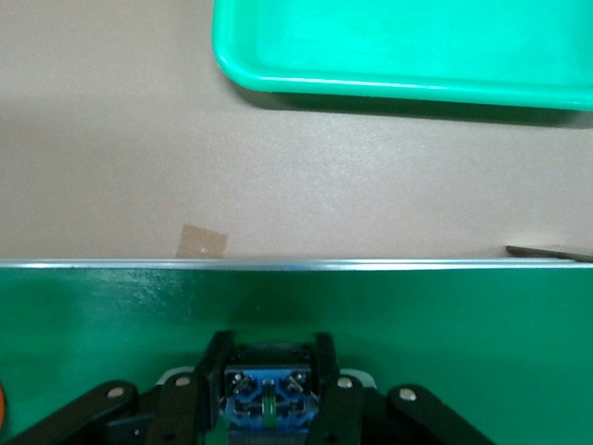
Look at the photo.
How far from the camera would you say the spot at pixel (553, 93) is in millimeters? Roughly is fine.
193 mm.
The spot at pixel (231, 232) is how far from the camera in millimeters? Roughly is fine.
225 mm.
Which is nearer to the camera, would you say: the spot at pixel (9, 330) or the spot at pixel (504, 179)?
The spot at pixel (9, 330).
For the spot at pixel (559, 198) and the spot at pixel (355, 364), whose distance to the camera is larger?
The spot at pixel (559, 198).
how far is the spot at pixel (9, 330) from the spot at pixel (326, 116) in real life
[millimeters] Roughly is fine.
196 mm.
